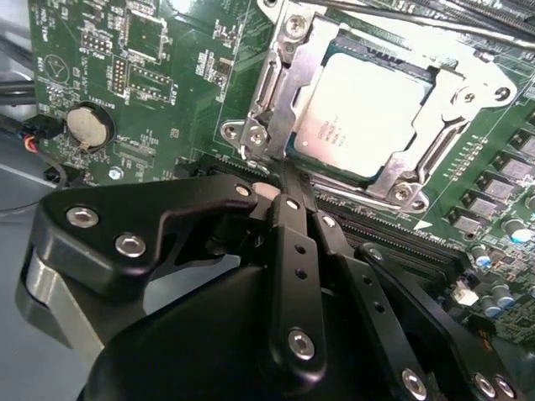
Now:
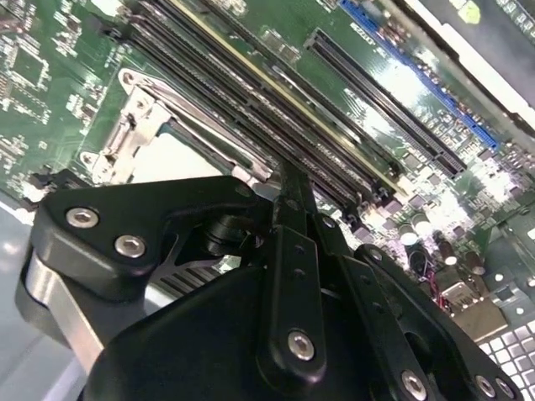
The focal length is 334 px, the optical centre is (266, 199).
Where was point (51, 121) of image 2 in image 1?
[180, 98]
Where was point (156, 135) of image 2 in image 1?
[321, 64]
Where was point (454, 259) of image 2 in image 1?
out of view
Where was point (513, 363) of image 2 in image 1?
out of view
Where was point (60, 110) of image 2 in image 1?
[188, 79]
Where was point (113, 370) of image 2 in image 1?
on the gripper
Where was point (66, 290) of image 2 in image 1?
on the gripper
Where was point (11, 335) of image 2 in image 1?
hidden
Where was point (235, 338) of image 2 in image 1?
on the gripper
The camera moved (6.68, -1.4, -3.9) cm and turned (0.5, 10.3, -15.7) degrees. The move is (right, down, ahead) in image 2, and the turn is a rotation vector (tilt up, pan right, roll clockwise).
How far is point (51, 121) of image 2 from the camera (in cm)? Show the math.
Same point in image 1: (180, 98)
Lens distortion: small
With the camera's turn undone = (180, 98) rotated by (-0.5, -10.3, 15.7) degrees = (146, 66)
Disparity in x = 146 - 51 = 95 px
Pixels from centre = 146 - 266 = -120 px
Depth = (focal length · move right - pixels from centre · move ahead) / disparity = (334 · 6.68 - (-120) · (-3.9)) / 95 = (2231.12 - 468) / 95 = 1763.12 / 95 = 18.6 cm
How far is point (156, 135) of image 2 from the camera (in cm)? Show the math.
Same point in image 1: (321, 64)
Lens distortion: small
With the camera's turn undone = (321, 64) rotated by (-0.5, -10.3, 15.7) degrees = (294, 82)
Disparity in x = 294 - 156 = 138 px
Pixels from centre = 294 - 266 = 28 px
Depth = (focal length · move right - pixels from centre · move ahead) / disparity = (334 · 6.68 - 28 · (-3.9)) / 138 = (2231.12 - (-109.2)) / 138 = 2340.32 / 138 = 17.0 cm
